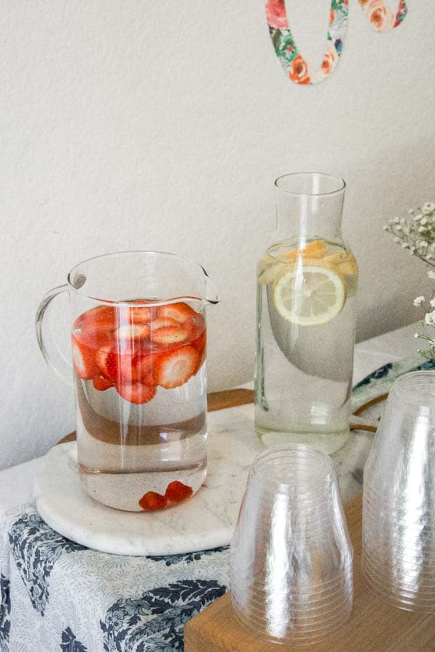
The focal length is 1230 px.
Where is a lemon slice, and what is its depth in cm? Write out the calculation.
Position in the image: (309, 295)
Edges: (273, 298), (345, 292)
Apparent size = sqrt((345 - 273)^2 + (298 - 292)^2) = 72 px
Real size ≈ 6.4 cm
Distance from the camera = focal length * real size / apparent size = 1230 * 6.4 / 72 = 109.3 cm
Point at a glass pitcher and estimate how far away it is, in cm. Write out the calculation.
Position in the image: (305, 318)
Edges: (301, 442), (309, 172)
Apparent size = sqrt((309 - 301)^2 + (442 - 172)^2) = 270 px
Real size ≈ 24.6 cm
Distance from the camera = focal length * real size / apparent size = 1230 * 24.6 / 270 = 112.1 cm
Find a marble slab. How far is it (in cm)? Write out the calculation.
Position in the image: (183, 518)
Edges: (43, 518), (362, 457)
Apparent size = sqrt((362 - 43)^2 + (518 - 457)^2) = 325 px
Real size ≈ 27.9 cm
Distance from the camera = focal length * real size / apparent size = 1230 * 27.9 / 325 = 105.6 cm
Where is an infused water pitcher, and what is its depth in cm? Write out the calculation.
Position in the image: (136, 375)
Edges: (127, 253), (145, 510)
Apparent size = sqrt((145 - 127)^2 + (510 - 253)^2) = 258 px
Real size ≈ 21.6 cm
Distance from the camera = focal length * real size / apparent size = 1230 * 21.6 / 258 = 103.0 cm
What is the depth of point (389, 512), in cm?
89.2
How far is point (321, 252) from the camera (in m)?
1.103
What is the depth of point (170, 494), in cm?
104.5
